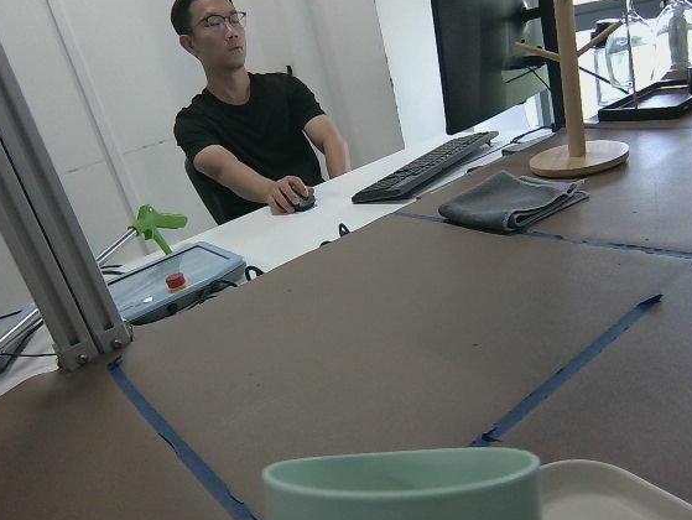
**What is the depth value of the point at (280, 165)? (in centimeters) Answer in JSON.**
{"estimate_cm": 178.8}

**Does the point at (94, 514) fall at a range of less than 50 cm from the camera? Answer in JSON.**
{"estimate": true}

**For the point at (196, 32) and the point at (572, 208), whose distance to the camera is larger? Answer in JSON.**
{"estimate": "point at (196, 32)"}

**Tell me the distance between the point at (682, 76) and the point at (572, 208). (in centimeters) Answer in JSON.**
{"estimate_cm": 60.9}

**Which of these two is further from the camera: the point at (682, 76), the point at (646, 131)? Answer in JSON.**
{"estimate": "point at (682, 76)"}

